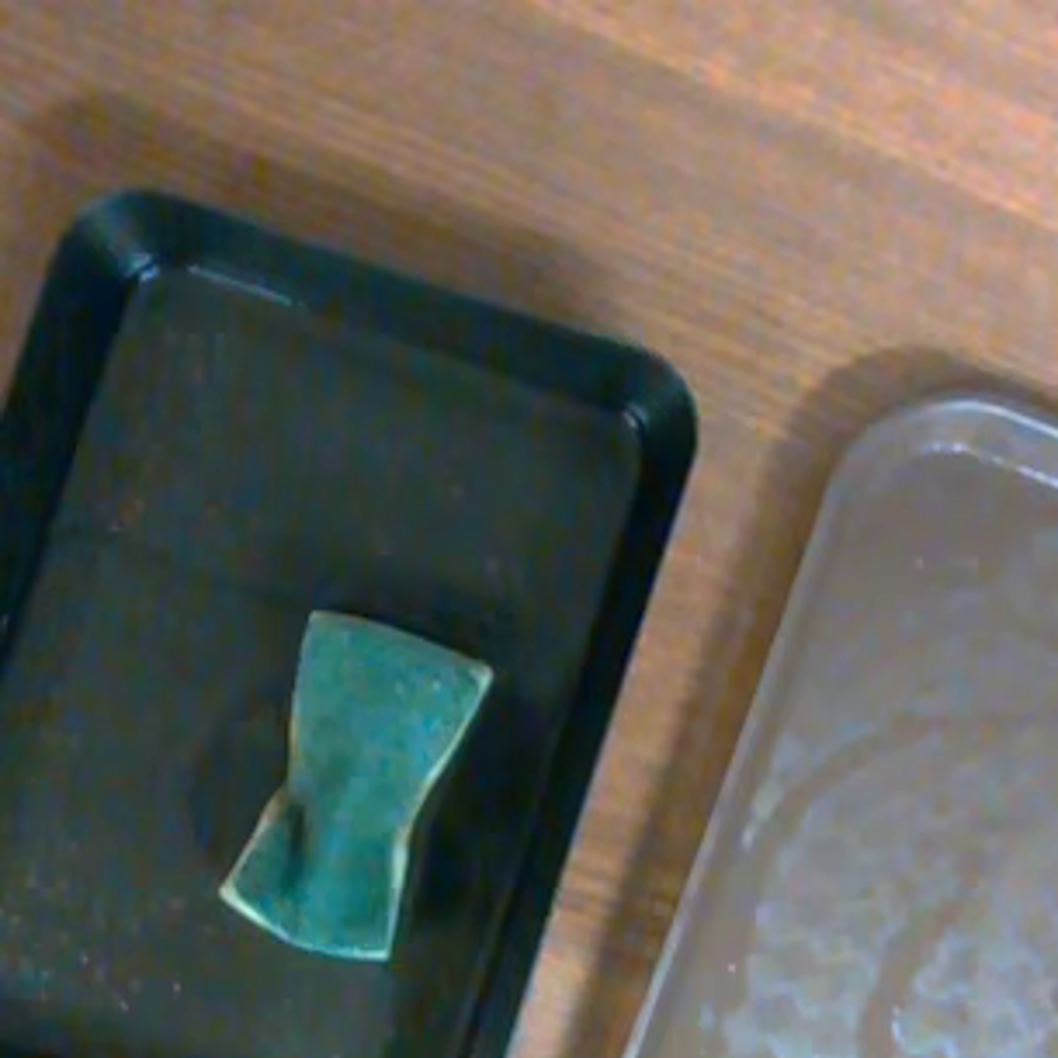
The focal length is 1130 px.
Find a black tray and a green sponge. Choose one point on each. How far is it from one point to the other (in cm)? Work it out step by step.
Black tray: pixel (84, 452), depth ≈ 34.8 cm
Green sponge: pixel (352, 782), depth ≈ 32.1 cm
Difference across the image ≈ 13.1 cm
Depth difference = 34.8 - 32.1 = 2.7 cm
Distance = √(difference across the image² + depth difference²) = √(13.1² + 2.7²) = 13.4 cm
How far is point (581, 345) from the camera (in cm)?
33.3
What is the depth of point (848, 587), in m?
0.36
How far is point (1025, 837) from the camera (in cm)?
36.4
